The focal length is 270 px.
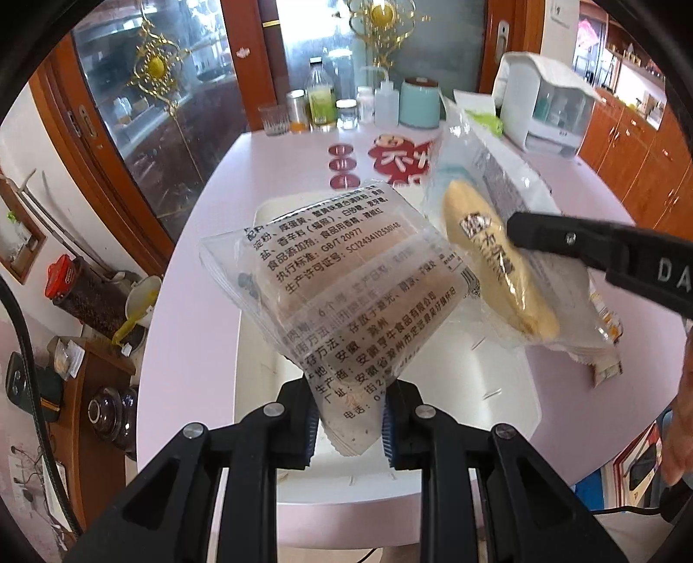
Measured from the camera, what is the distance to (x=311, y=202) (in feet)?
1.021

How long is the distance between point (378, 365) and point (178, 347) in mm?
321

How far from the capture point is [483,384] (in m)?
0.249

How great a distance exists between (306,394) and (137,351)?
135.0 centimetres

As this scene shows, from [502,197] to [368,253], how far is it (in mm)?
82

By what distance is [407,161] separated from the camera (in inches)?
19.20

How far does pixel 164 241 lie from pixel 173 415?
3.446 ft

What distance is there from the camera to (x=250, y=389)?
0.683 ft

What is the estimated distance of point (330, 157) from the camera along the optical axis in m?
0.509

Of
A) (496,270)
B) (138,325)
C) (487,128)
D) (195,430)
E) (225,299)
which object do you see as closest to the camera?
(195,430)

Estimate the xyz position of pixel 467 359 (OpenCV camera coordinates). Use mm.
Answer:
(137, 73, 269)

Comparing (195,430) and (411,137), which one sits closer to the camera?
(195,430)

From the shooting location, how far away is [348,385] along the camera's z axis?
82mm

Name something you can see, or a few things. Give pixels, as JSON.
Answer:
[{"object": "low wooden stand", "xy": [78, 440]}]

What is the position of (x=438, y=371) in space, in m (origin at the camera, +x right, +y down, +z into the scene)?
(0.101, 0.084, 0.267)

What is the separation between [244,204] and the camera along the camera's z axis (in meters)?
0.444

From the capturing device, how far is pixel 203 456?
55 millimetres

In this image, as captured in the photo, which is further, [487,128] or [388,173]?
[487,128]
